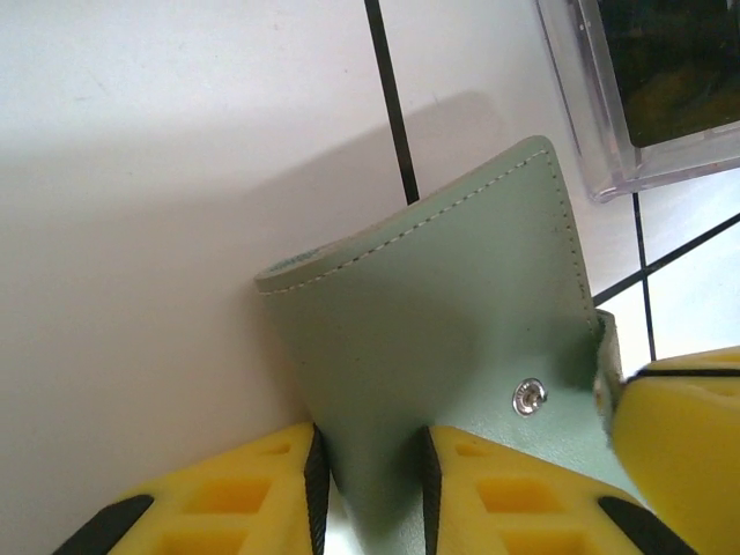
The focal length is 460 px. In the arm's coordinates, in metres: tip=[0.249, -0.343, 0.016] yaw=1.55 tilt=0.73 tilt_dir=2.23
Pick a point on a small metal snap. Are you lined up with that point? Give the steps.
Small metal snap: at (530, 393)
Spot straight below the gripper: (374, 446)
Gap right in the image: about 0.034 m
Gap up in the image: about 0.008 m
Image right, in the arm's axes = (cos(yaw), sin(yaw)) = (cos(1.55), sin(1.55)) = (0.021, 1.000)
Image up, in the arm's axes = (-sin(yaw), cos(yaw)) = (-1.000, 0.021)
Move = gap right * image right + gap up * image up = 0.034 * (0.021, 1.000) + 0.008 * (-1.000, 0.021) = (-0.007, 0.034) m
New position = tip + move = (0.249, -0.343) + (-0.007, 0.034) = (0.242, -0.309) m
Distance to move = sqrt((-0.007)^2 + 0.034^2) = 0.035 m
Lined up (within 0.02 m)? 0.035 >= 0.02, so no
